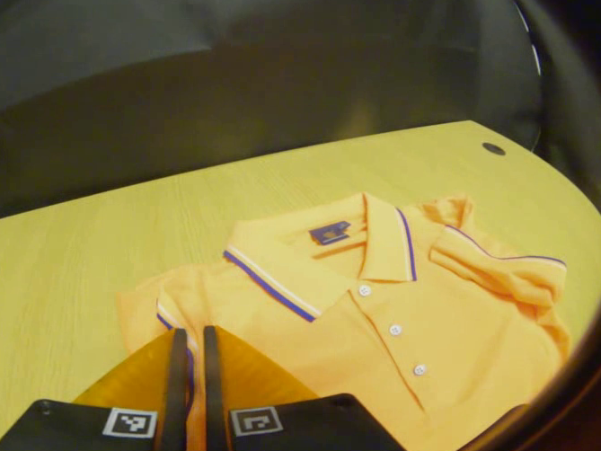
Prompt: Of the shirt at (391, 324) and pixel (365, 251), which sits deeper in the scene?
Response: pixel (365, 251)

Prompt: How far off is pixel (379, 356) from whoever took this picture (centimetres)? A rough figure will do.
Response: ~18 centimetres

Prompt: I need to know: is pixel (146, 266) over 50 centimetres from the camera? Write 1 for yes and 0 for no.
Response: 0

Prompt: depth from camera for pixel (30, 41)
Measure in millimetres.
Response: ~158 millimetres

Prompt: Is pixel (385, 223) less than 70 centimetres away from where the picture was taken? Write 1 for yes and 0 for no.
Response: 1

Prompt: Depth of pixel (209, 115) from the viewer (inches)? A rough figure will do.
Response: ~13 inches

